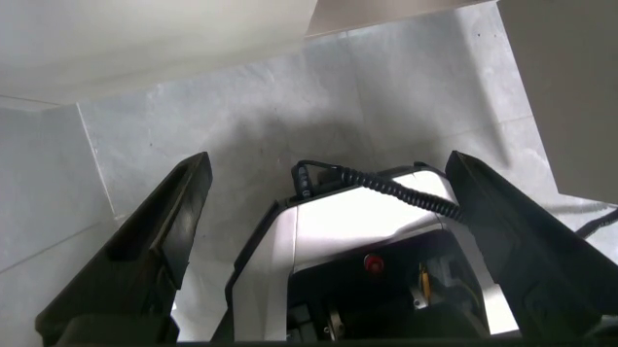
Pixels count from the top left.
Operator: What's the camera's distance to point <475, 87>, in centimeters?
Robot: 70.5
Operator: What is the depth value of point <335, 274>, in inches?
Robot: 18.3
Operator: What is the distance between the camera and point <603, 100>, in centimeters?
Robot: 47.9
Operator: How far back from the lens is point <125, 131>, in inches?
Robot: 23.3
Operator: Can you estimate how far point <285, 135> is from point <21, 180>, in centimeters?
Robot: 42.1
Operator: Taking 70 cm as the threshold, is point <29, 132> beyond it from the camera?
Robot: no
